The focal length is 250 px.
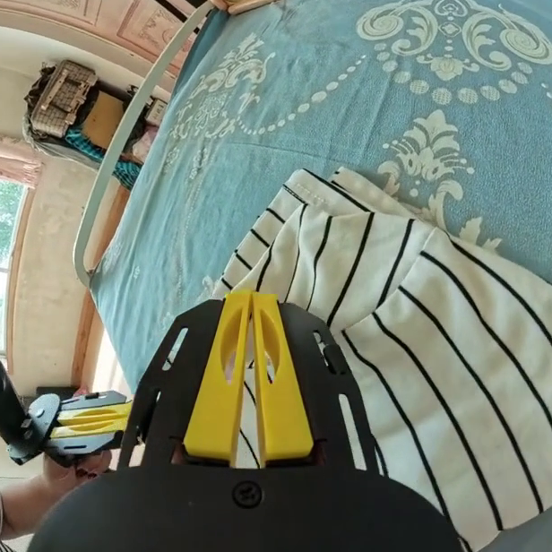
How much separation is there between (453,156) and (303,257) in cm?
14.0

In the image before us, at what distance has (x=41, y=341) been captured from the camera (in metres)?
2.129

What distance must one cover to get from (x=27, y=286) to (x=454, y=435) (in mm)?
3250

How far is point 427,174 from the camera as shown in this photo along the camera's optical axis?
0.528ft

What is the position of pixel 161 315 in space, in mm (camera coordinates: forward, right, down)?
(334, -165, 56)

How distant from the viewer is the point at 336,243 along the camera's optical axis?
0.169 m

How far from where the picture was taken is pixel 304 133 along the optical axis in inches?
9.48

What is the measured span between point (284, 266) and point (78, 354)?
3700 mm

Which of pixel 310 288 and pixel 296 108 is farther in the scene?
pixel 296 108

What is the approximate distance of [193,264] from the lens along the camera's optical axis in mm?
311

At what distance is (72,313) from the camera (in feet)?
7.706

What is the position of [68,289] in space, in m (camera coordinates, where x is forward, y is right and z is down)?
(2.224, -2.340, 0.106)

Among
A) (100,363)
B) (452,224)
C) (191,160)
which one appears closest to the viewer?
(452,224)

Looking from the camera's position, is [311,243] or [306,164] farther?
[306,164]

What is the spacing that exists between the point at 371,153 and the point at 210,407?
214 millimetres

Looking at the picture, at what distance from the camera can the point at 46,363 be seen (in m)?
2.240

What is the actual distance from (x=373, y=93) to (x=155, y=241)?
0.376 m

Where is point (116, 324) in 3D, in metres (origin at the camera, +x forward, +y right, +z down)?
(0.434, -0.321, 0.094)

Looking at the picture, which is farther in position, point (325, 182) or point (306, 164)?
point (306, 164)

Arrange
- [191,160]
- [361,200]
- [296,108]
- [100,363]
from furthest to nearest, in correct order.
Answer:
1. [100,363]
2. [191,160]
3. [296,108]
4. [361,200]

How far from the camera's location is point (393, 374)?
5.52 inches

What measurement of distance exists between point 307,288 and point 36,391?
13.164ft

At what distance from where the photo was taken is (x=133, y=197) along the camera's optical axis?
51.4 cm
